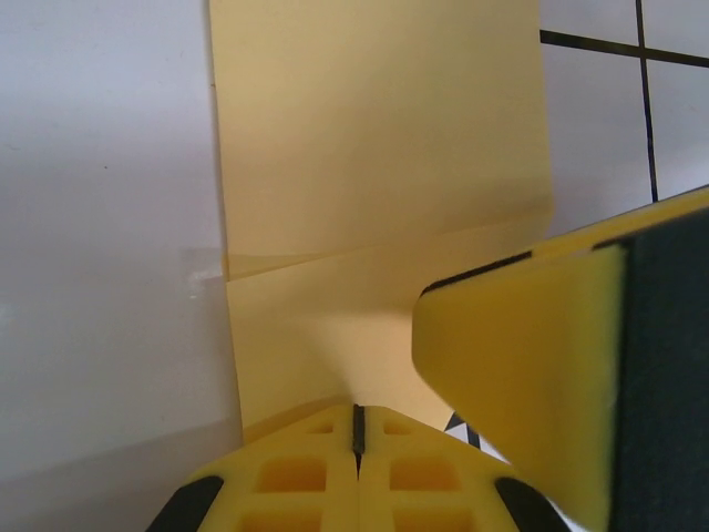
The side-to-side move that centers the gripper on the yellow paper sheet at (x=377, y=166) is 0.4 centimetres to the right.
The approach-axis offset between the TCP and the yellow paper sheet at (x=377, y=166) is 3.1 centimetres.
